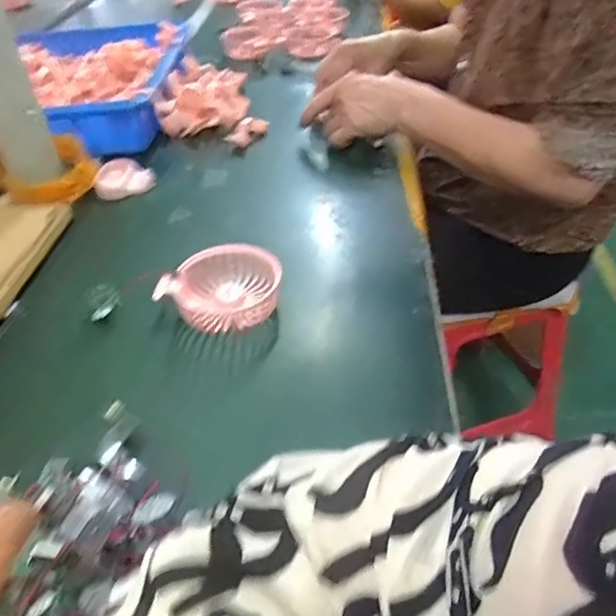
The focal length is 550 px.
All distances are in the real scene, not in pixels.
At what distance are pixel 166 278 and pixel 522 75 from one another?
17.29 inches

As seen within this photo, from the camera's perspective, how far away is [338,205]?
0.77m

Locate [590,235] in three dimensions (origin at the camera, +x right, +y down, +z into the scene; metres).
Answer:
(0.369, -0.095, 0.722)

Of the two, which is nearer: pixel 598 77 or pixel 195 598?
pixel 195 598

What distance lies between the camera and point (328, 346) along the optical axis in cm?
85.3

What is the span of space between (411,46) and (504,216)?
0.852 ft

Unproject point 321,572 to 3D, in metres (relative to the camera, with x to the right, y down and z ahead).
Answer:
(0.005, 0.093, 0.194)

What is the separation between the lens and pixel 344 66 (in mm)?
721

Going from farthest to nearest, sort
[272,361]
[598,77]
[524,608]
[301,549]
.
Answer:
1. [272,361]
2. [598,77]
3. [301,549]
4. [524,608]

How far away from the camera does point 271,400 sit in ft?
2.81

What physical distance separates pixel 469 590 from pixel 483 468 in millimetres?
44

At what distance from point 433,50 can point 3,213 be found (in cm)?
58.4

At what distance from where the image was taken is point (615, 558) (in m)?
0.17

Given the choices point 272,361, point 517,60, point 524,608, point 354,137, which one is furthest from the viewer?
point 272,361

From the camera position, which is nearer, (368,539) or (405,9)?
(368,539)

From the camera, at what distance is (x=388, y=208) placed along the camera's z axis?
2.429 feet

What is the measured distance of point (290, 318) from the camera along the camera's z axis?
850 millimetres

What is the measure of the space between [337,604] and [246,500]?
5.0cm

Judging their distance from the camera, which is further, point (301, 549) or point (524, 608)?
point (301, 549)

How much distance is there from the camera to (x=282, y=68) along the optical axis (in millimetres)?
907

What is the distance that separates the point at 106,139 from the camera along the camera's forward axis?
0.68m

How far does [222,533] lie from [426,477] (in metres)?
0.08

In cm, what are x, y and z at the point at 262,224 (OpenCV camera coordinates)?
(-6.6, -12.3, 80.9)
